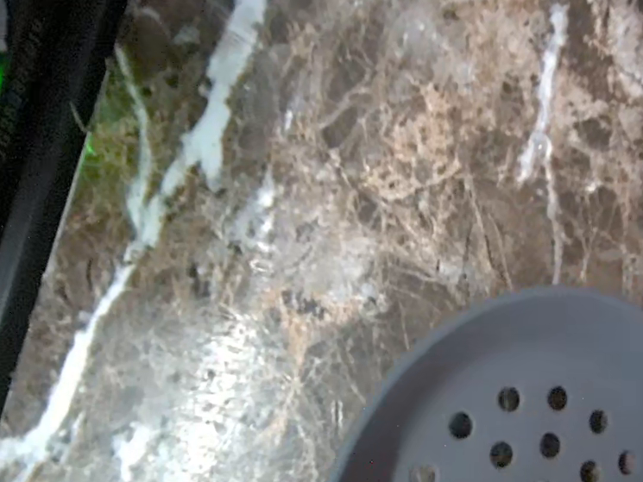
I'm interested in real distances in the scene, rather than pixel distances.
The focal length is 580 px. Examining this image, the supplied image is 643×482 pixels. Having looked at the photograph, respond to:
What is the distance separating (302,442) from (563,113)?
0.342 ft

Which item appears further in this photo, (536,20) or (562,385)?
(536,20)

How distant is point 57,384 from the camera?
0.524 feet

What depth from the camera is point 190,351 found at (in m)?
0.155

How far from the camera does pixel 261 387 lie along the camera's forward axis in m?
0.149

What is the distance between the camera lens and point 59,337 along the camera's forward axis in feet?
0.533

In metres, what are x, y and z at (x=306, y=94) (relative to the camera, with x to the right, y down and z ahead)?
(-0.002, -0.034, 0.165)

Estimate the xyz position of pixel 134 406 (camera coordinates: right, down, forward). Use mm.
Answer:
(-44, 39, 154)

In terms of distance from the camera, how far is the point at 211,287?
15.8cm

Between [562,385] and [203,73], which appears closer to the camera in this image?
[562,385]

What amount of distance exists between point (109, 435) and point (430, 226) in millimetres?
92

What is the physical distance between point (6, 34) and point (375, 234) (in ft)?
0.316

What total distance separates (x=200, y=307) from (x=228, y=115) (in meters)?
0.047

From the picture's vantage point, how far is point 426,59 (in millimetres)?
161

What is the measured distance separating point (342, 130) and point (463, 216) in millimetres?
38

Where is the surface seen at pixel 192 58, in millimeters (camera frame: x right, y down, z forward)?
(-30, -42, 174)

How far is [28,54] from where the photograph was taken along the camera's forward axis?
17.5 cm

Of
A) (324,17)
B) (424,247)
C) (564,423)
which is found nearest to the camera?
(564,423)

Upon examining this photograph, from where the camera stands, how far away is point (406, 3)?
0.166 meters

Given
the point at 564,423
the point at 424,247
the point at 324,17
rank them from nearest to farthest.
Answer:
the point at 564,423 < the point at 424,247 < the point at 324,17

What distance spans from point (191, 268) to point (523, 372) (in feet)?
0.297

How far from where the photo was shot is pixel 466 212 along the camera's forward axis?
14.9 cm

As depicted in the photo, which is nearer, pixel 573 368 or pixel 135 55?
pixel 573 368
